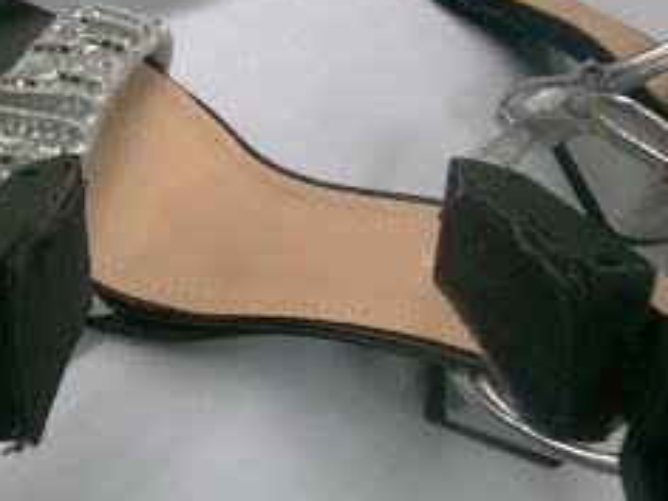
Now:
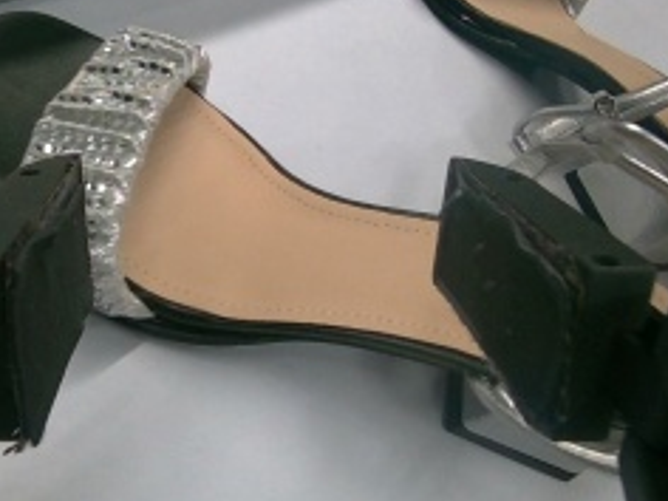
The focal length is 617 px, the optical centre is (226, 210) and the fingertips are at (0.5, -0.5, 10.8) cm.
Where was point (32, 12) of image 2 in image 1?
out of view
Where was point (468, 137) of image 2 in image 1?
[452, 112]
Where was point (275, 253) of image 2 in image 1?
[243, 242]
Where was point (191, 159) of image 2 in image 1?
[153, 144]
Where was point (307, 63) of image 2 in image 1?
[280, 37]
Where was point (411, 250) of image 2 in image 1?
[390, 236]
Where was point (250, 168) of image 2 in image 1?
[218, 151]
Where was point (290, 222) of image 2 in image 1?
[261, 208]
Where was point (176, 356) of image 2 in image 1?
[139, 352]
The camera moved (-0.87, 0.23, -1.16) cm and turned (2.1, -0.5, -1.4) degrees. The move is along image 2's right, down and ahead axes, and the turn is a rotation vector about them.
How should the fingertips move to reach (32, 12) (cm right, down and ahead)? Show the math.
In image 1: out of view, so can't triangulate
Depth by eye ~ 21.0 cm
Right of the camera = (x - centre x) * depth / focal length = (32 - 226) * 21.0 / 617 = -6.6 cm
Down from the camera = (y - centre y) * depth / focal length = (12 - 210) * 21.0 / 617 = -6.7 cm
Offset = (right, down, depth) - fingertips = (-6.6, -6.7, 21.0) - (0.5, -0.5, 10.8) = (-7.1, -6.2, 10.2) cm
Between the fingers? no
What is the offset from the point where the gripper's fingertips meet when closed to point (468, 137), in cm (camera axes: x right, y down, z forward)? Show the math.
In image 1: (452, 112)
Lens distortion: small
Without the rotation = (452, 112) rotated by (-2.1, 0.5, 1.4) degrees = (459, 140)
Shift in x = 459 - 468 = -9 px, too small to triangulate
Depth by eye ~ 27.8 cm
Right of the camera = (x - centre x) * depth / focal length = (468 - 226) * 27.8 / 617 = 10.9 cm
Down from the camera = (y - centre y) * depth / focal length = (137 - 210) * 27.8 / 617 = -3.3 cm
Offset = (right, down, depth) - fingertips = (10.9, -3.3, 27.8) - (0.5, -0.5, 10.8) = (10.4, -2.8, 17.0) cm
Between the fingers? no
